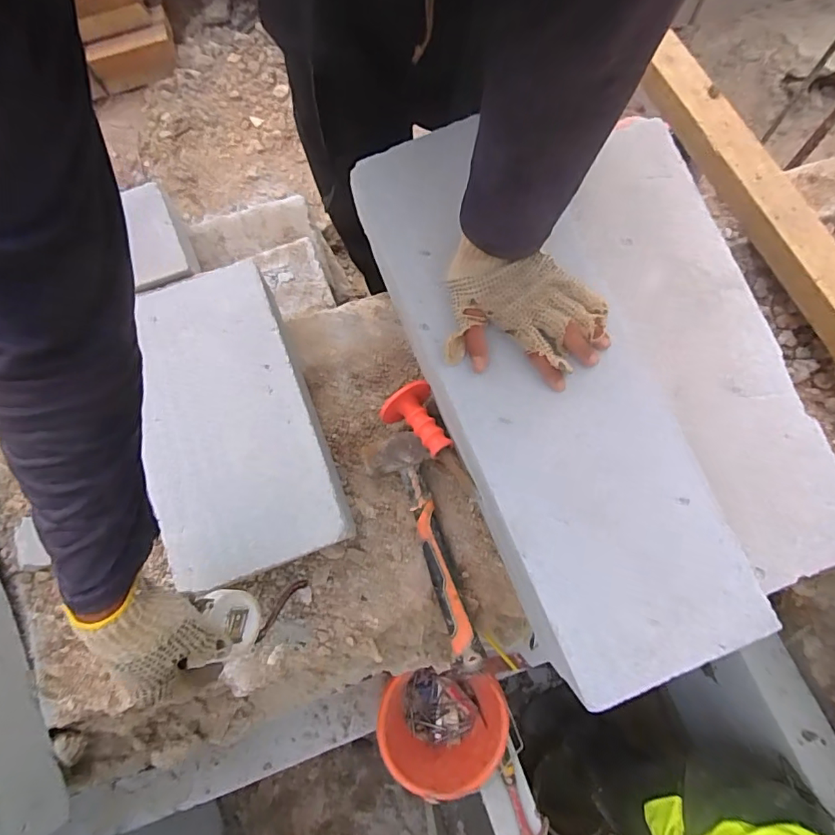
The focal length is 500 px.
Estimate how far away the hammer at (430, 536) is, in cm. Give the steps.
Edge pixels: (380, 440), (481, 662)
Physical size across the view ≈ 31.6 cm
Size in pixels = sqrt((481 - 380)^2 + (662 - 440)^2) = 244 px
Depth = focal length * physical size / size in pixels = 500 * 31.6 / 244 = 64.8 cm
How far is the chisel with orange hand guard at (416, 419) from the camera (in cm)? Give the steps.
Edge pixels: (405, 384), (435, 457)
Physical size across the view ≈ 10.5 cm
Size in pixels = sqrt((435 - 405)^2 + (457 - 384)^2) = 79 px
Depth = focal length * physical size / size in pixels = 500 * 10.5 / 79 = 66.5 cm
